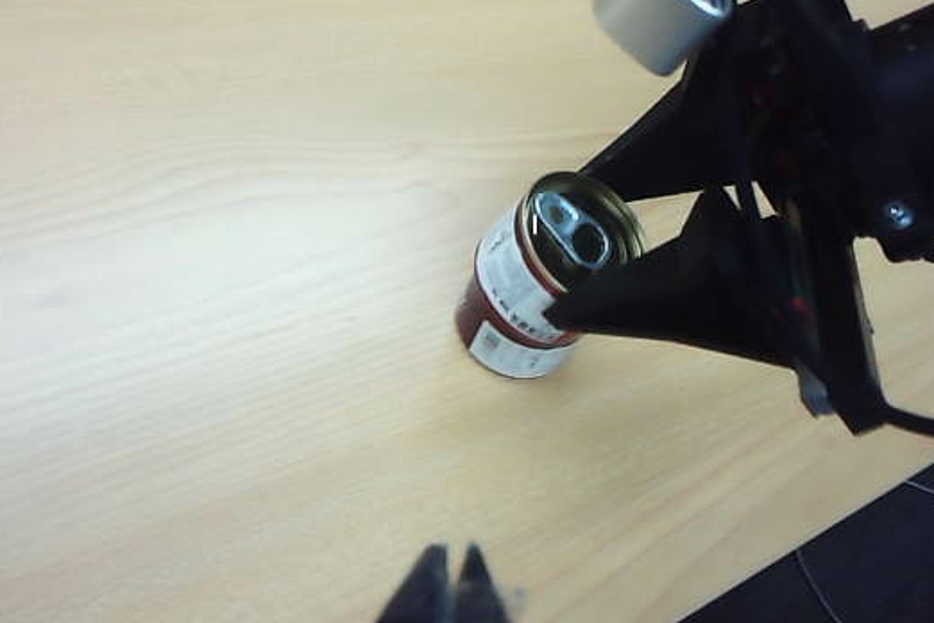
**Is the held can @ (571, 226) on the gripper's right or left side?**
right

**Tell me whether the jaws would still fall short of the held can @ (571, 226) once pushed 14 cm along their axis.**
yes

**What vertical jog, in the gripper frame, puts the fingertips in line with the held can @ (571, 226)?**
down 5.8 cm

